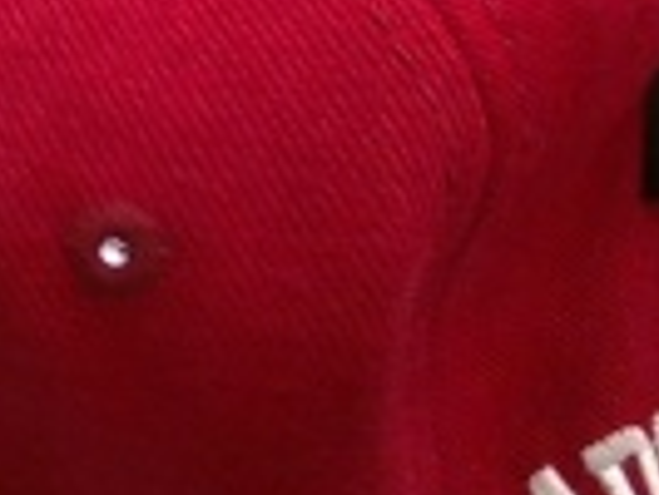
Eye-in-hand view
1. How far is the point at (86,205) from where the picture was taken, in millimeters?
It's 96 millimeters away.
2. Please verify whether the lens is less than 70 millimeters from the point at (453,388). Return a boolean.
false
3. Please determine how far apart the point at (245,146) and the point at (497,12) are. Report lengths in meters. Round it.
Just about 0.03 meters.
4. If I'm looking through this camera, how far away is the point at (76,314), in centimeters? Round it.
The camera is 10 centimeters from the point at (76,314).
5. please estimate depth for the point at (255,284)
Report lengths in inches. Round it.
Depth: 4 inches.
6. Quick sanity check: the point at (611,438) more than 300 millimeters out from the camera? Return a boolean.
false
